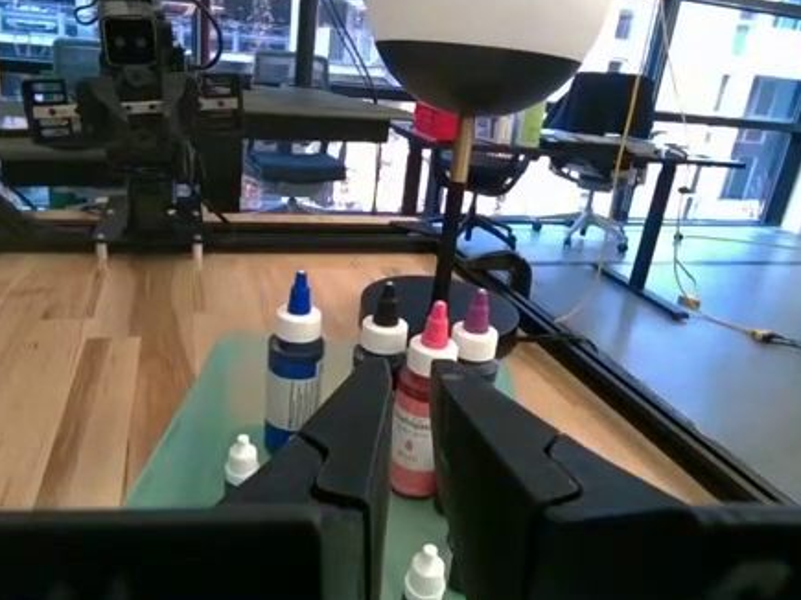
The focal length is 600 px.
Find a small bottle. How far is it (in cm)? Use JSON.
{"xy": [382, 326], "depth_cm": 35.1}
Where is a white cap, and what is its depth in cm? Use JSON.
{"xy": [428, 565], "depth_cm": 25.7}
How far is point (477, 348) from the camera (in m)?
0.35
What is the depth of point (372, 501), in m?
0.07
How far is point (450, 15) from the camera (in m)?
0.43
